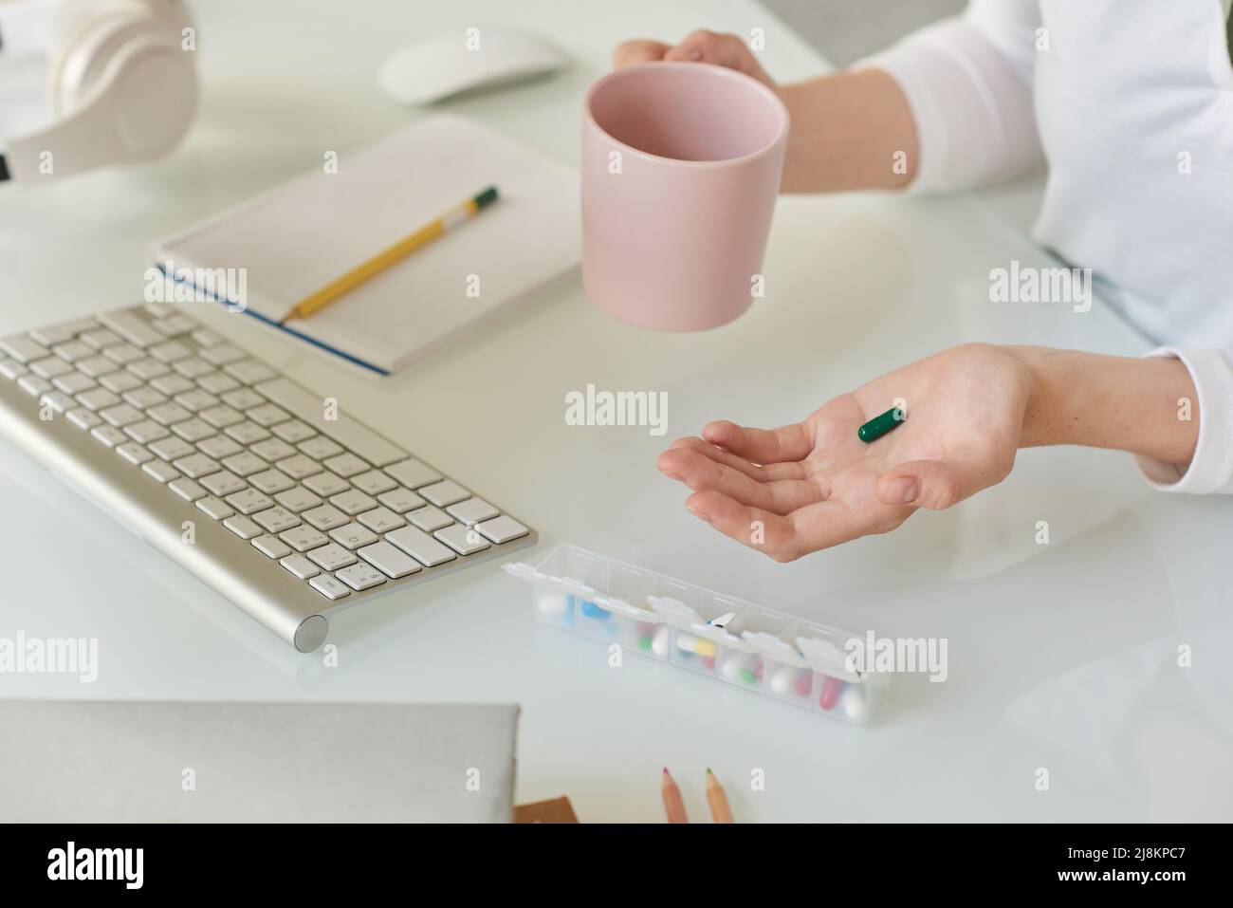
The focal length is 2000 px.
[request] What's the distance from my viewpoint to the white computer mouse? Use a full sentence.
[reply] The picture puts the white computer mouse at a depth of 43.3 inches.
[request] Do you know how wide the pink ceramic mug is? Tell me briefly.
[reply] The width of the pink ceramic mug is 3.2 inches.
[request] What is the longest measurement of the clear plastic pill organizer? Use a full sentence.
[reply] A ruler laid along the clear plastic pill organizer would read about 6.1 inches.
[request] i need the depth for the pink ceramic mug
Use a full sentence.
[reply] The picture puts the pink ceramic mug at a depth of 32.0 inches.
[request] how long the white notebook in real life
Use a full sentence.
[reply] The true length of the white notebook, not its pixel size, is 8.0 inches.
